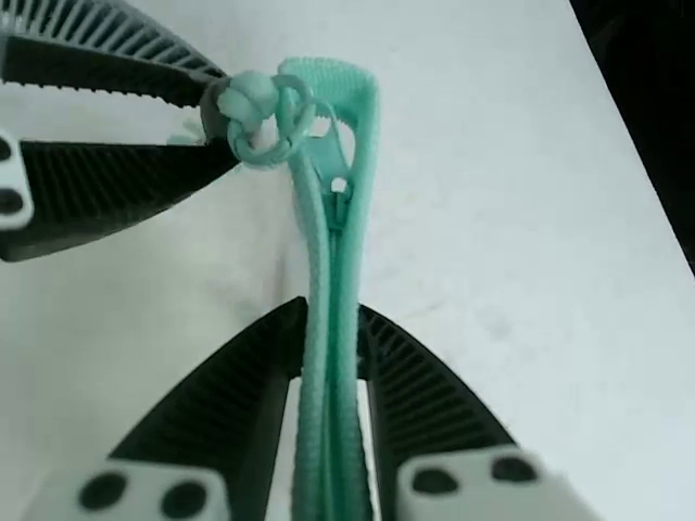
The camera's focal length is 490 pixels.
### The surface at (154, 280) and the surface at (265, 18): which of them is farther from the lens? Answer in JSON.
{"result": "surface at (265, 18)"}

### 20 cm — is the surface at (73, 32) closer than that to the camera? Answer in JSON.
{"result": true}

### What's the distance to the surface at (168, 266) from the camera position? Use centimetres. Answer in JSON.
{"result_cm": 27.2}

